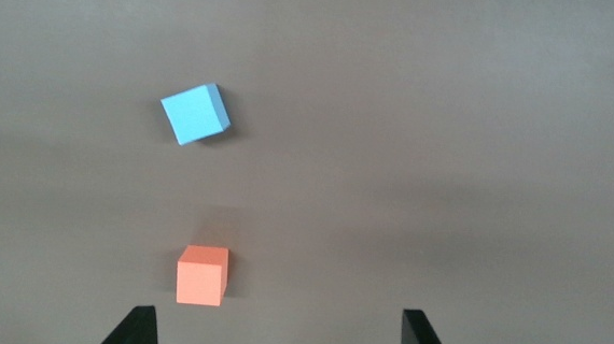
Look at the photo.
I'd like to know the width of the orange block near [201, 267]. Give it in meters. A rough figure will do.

Around 0.07m across.

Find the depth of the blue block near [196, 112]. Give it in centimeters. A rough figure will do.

52cm or so.

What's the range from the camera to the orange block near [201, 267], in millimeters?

I'd estimate 574mm.

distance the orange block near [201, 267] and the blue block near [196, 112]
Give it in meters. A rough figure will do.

Roughly 0.21m in a straight line.

